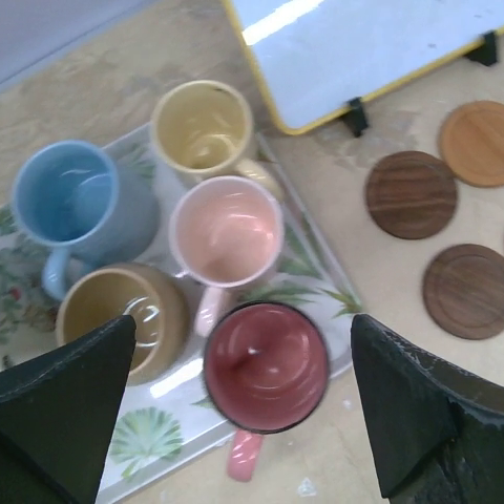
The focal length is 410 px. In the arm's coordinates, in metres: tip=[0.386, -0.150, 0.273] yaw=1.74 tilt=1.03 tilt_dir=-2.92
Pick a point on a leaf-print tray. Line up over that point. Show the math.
Leaf-print tray: at (169, 424)
Where the gripper would land: (277, 333)
Error right in the picture ~ -0.103 m
Error up in the picture ~ -0.085 m
Picture right, in the arm's axes = (cos(yaw), sin(yaw)) = (cos(1.74), sin(1.74)) = (-0.168, 0.986)
Picture up, in the arm's axes = (-sin(yaw), cos(yaw)) = (-0.986, -0.168)
Move = error right * picture right + error up * picture up = -0.103 * (-0.168, 0.986) + (-0.085) * (-0.986, -0.168) = (0.101, -0.087) m
Goal = tip + move = (0.386, -0.150) + (0.101, -0.087) = (0.487, -0.237) m
Length of the move = sqrt(0.101**2 + (-0.087)**2) = 0.133 m
Already lined up (within 0.02 m)? 0.133 >= 0.02, so no
